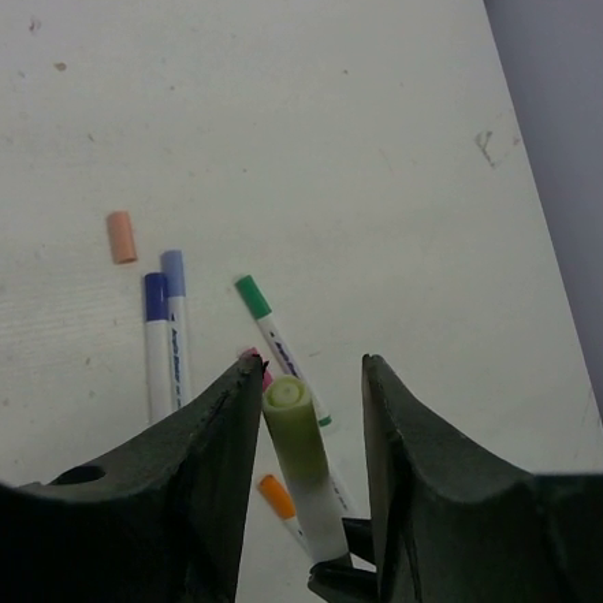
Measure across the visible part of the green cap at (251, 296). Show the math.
True size ~ 3.1 cm
Edge pixels: (240, 278), (264, 316)
Apparent size = sqrt((264 - 240)**2 + (316 - 278)**2) = 45 px
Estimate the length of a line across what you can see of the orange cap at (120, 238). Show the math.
True size ~ 3.3 cm
Edge pixels: (116, 211), (125, 263)
Apparent size = sqrt((125 - 116)**2 + (263 - 211)**2) = 53 px
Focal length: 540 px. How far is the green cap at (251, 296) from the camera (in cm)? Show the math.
Depth = focal length * true size / apparent size = 540 * 3.1 / 45 = 37.2 cm
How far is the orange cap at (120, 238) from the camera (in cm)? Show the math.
Depth = focal length * true size / apparent size = 540 * 3.3 / 53 = 33.6 cm
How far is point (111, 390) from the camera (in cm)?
30.8
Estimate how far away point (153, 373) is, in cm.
32.0
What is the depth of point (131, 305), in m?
0.33
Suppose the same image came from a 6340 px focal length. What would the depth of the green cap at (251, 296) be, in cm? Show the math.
Depth = focal length * true size / apparent size = 6340 * 3.1 / 45 = 436.8 cm
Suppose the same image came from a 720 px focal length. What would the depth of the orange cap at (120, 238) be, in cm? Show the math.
Depth = focal length * true size / apparent size = 720 * 3.3 / 53 = 44.8 cm
